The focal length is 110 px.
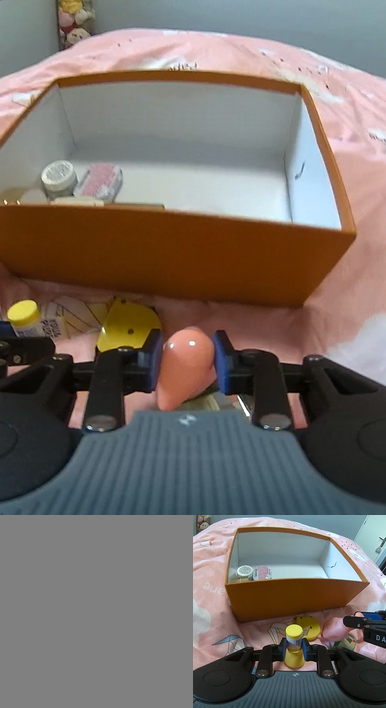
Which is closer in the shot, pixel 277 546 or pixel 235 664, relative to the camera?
pixel 235 664

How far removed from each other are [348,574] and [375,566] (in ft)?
2.70

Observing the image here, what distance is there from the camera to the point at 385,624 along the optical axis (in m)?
0.10

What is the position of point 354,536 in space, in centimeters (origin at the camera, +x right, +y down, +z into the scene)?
(151.1, -180.5, 184.1)

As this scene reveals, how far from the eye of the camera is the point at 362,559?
0.72m

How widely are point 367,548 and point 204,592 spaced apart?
269.7 centimetres

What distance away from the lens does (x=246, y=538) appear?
0.791 feet

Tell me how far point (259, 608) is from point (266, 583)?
6.2 centimetres

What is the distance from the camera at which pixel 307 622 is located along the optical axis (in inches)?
9.36

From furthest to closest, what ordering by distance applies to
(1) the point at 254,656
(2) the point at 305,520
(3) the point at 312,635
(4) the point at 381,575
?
(2) the point at 305,520 > (4) the point at 381,575 > (3) the point at 312,635 > (1) the point at 254,656

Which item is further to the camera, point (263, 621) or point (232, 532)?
point (232, 532)

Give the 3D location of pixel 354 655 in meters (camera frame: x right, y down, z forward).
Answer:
(0.052, 0.035, 0.073)

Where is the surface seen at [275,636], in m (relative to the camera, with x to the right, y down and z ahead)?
(-0.028, 0.048, 0.210)

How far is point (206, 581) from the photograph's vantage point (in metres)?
0.17

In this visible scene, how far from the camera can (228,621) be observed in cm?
16.7

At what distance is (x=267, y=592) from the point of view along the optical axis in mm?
157

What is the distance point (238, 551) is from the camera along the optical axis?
27.0 cm

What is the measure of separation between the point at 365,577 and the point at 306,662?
0.24 meters

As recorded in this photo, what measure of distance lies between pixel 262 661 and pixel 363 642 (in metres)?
0.30

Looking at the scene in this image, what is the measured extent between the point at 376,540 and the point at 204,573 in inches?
103.73

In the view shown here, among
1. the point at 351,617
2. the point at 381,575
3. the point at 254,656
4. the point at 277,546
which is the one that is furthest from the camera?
the point at 381,575

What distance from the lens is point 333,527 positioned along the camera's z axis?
1.67 metres

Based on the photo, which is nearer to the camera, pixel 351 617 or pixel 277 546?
pixel 351 617
